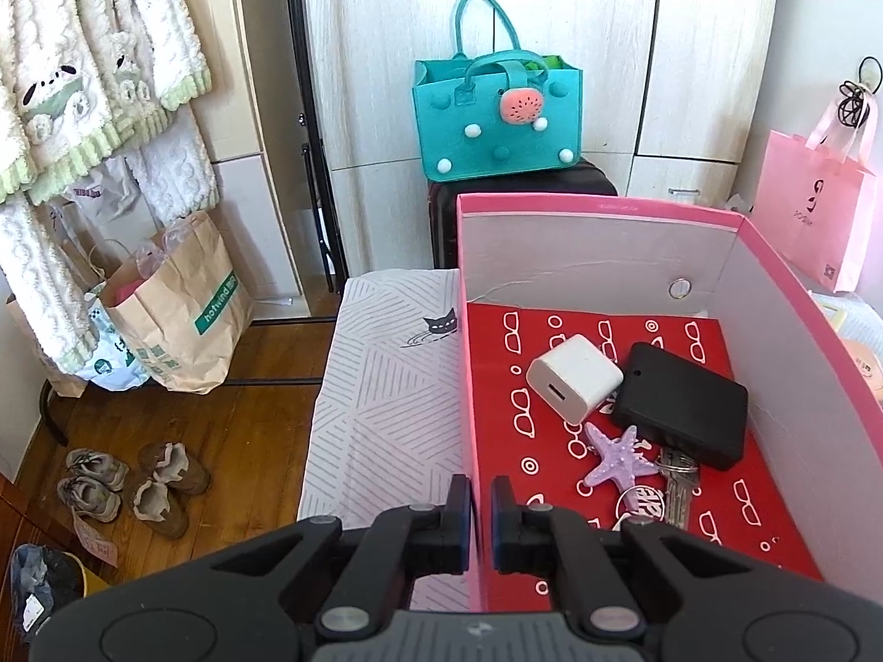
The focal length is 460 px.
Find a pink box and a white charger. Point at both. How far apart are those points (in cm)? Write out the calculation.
Pink box: pixel (529, 251), depth ≈ 28.9 cm
White charger: pixel (574, 375), depth ≈ 25.3 cm
Difference in the image plane ≈ 8.4 cm
Depth difference = 28.9 − 25.3 = 3.6 cm
Distance = √(difference in the image plane² + depth difference²) = √(8.4² + 3.6²) = 9.1 cm
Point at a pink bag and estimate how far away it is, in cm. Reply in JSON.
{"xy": [816, 195], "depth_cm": 69.8}
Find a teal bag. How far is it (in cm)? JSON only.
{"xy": [506, 112], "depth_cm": 66.2}
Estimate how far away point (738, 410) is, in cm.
26.2
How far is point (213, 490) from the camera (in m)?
0.947
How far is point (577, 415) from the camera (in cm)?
25.4
